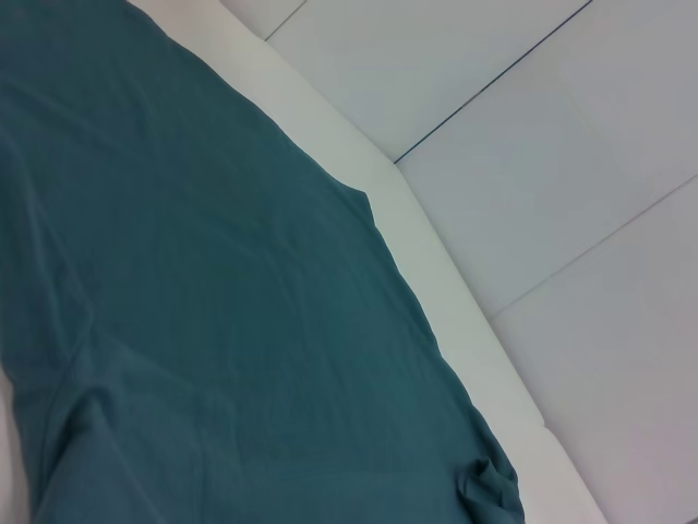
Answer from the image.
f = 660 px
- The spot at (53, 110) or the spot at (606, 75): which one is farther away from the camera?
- The spot at (606, 75)
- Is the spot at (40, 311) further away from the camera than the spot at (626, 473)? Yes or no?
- No
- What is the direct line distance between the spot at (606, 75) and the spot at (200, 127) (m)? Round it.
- 0.76 m
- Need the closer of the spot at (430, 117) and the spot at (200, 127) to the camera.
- The spot at (200, 127)
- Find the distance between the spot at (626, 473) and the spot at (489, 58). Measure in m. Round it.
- 0.69 m
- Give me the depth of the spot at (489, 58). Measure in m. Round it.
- 1.14 m
